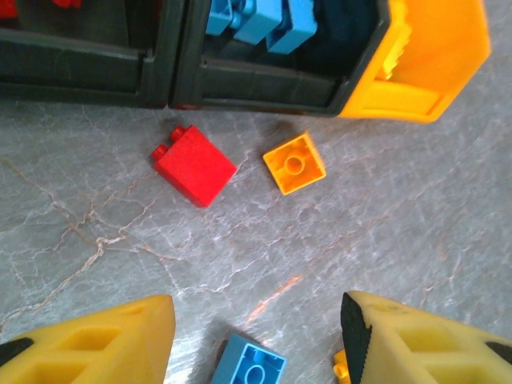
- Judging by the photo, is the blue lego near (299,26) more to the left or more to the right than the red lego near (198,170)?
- Right
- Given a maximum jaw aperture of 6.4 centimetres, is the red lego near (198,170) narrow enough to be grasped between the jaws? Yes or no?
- Yes
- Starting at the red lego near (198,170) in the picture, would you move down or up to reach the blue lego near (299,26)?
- Up
